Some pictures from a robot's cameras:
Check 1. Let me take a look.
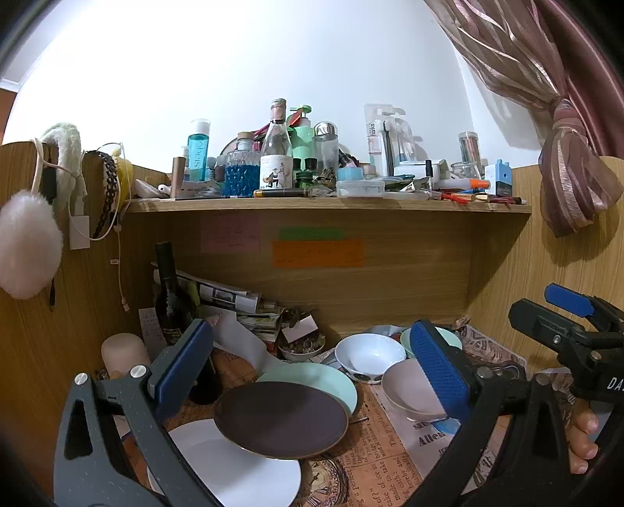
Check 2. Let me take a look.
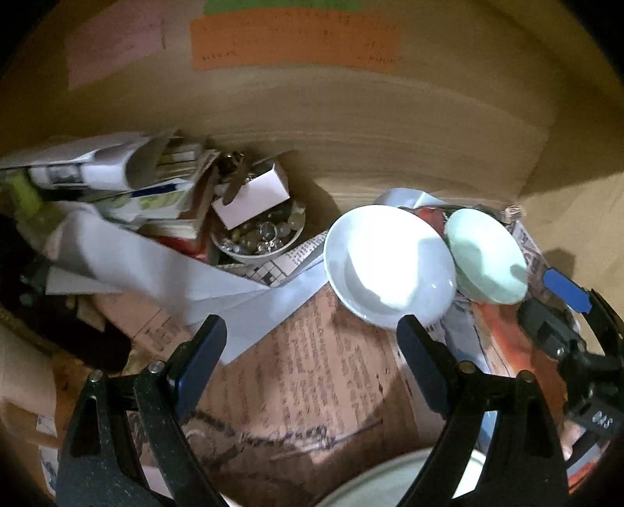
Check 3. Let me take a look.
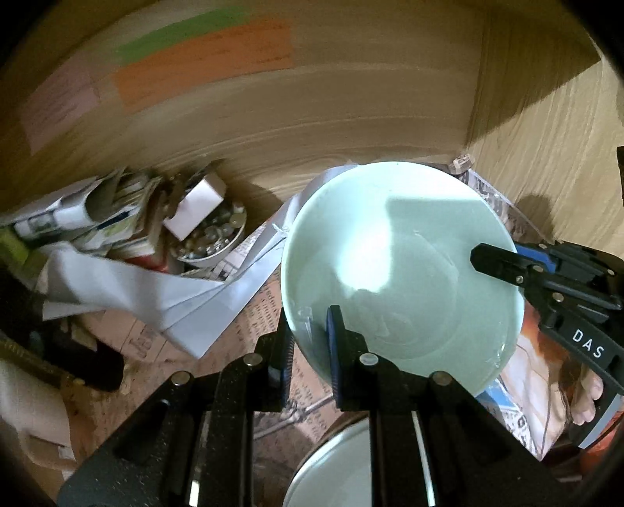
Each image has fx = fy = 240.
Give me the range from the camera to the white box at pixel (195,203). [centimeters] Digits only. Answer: 22.9
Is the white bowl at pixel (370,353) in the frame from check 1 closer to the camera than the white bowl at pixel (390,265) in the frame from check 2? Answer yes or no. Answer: No
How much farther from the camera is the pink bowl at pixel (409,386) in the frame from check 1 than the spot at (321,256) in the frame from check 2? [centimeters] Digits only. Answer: 9.7
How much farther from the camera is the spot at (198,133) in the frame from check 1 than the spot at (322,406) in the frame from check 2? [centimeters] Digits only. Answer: 20.3
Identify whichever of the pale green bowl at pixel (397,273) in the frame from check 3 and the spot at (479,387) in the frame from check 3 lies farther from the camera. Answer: pale green bowl at pixel (397,273) in the frame from check 3
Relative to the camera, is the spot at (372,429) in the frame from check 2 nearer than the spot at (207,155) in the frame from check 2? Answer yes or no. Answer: Yes
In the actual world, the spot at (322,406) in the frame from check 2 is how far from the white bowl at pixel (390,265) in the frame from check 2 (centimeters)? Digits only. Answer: 16.9
